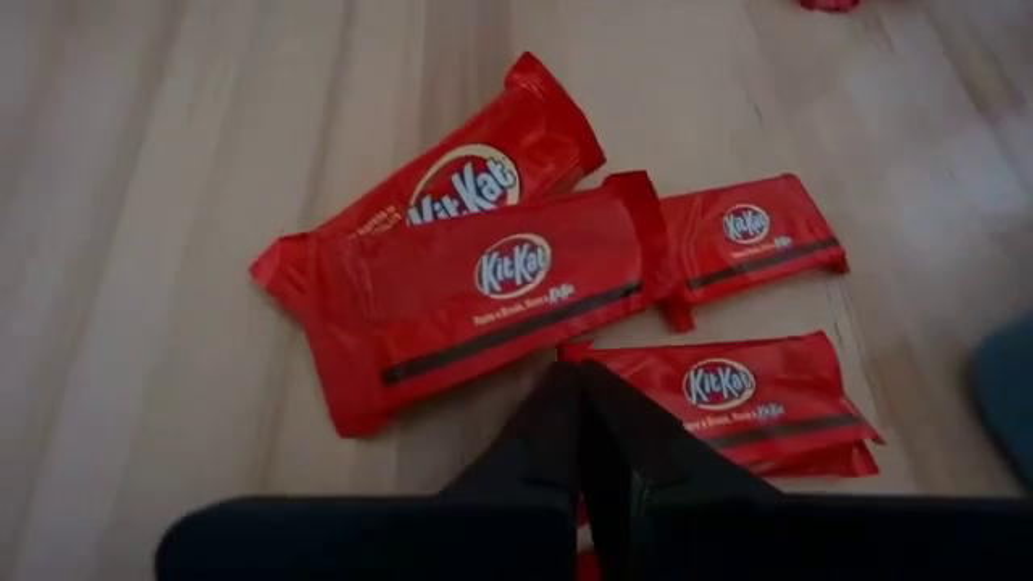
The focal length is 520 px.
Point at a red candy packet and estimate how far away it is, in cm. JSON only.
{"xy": [449, 296], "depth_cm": 10.3}
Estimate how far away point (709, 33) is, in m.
0.208
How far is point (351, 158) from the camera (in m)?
0.129
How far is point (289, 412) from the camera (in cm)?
10.0
